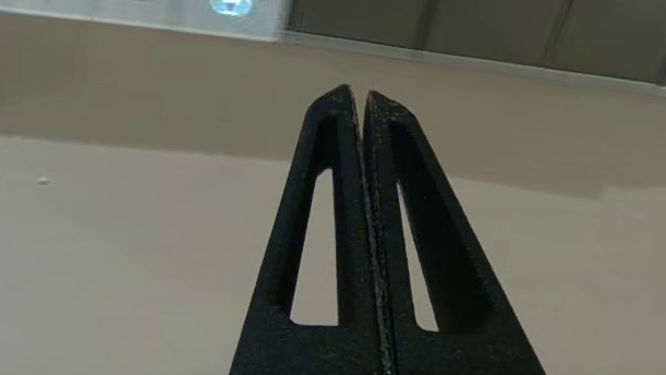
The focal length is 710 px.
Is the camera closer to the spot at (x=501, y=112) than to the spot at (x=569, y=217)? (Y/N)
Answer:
Y
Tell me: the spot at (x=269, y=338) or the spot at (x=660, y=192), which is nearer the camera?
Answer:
The spot at (x=269, y=338)
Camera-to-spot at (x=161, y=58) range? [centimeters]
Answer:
15.7 cm
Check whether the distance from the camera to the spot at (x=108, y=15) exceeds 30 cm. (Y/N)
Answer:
N
